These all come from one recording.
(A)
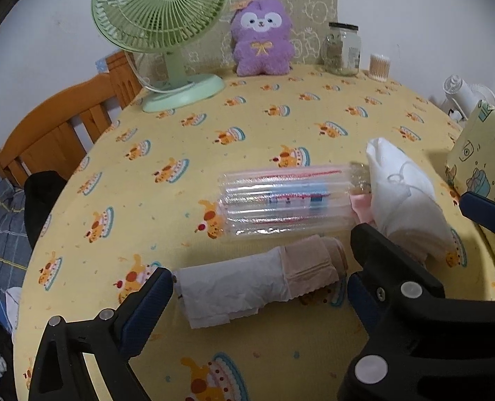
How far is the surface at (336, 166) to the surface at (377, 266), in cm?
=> 13.1
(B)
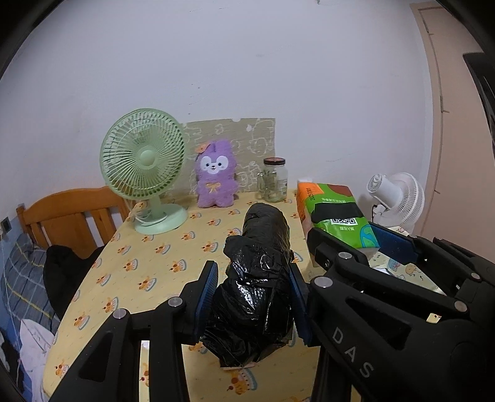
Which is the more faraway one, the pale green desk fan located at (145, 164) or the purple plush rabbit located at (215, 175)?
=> purple plush rabbit
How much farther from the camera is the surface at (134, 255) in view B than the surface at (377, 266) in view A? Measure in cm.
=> 31.5
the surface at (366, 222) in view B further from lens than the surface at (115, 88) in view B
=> No
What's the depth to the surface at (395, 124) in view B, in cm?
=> 70.0
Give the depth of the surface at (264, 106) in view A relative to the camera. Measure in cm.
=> 28.3
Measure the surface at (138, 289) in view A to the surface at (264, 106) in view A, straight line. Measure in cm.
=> 27.0
